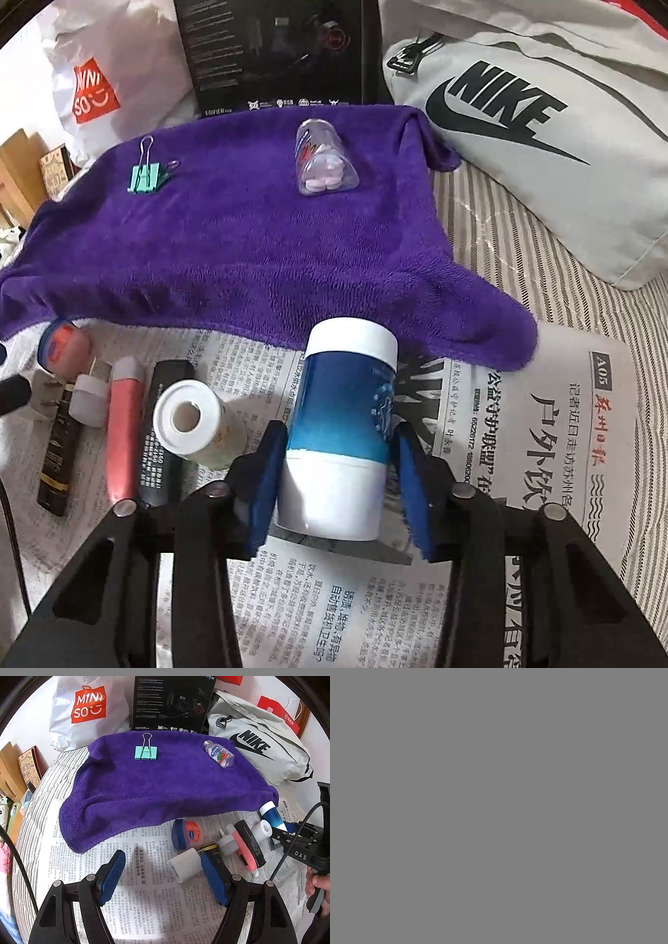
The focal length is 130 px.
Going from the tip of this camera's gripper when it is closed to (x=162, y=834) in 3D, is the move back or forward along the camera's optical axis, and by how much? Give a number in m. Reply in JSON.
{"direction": "forward", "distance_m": 0.025}

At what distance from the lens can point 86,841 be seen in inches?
4.93

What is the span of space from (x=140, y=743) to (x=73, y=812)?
0.21 metres

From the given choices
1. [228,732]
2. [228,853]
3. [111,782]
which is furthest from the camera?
[228,732]

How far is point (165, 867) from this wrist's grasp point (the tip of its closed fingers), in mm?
20

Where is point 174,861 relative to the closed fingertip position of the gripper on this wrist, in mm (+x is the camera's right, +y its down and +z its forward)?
(10, 6, -14)

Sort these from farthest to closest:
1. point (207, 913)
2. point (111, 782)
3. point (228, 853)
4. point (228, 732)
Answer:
point (228, 732) > point (111, 782) > point (228, 853) > point (207, 913)

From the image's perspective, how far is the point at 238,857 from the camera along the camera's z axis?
14.7cm

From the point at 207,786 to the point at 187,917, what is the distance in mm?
196

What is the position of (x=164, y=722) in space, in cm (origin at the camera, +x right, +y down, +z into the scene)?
(0.3, -27.6, 28.6)

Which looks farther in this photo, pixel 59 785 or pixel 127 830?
pixel 59 785

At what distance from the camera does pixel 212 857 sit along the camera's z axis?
0.10m

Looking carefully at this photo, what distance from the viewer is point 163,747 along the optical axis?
25.2 centimetres

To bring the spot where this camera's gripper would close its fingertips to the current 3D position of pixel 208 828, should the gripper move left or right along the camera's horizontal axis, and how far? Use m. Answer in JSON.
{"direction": "right", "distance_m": 0.062}

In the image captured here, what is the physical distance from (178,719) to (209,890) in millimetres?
398

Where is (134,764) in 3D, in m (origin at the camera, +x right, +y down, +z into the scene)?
(-0.051, -0.098, 0.211)

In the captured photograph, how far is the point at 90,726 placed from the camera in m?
0.20

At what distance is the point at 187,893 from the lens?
12.0cm

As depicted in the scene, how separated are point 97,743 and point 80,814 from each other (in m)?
0.18

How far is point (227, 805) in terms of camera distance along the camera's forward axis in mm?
167

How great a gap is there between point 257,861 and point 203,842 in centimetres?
9.0

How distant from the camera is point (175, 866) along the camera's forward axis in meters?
0.12

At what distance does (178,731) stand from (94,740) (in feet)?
0.70

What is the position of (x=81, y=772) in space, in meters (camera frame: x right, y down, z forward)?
(-0.117, -0.067, 0.143)

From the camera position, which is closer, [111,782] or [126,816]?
[126,816]

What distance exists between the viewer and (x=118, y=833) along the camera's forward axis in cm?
14.8
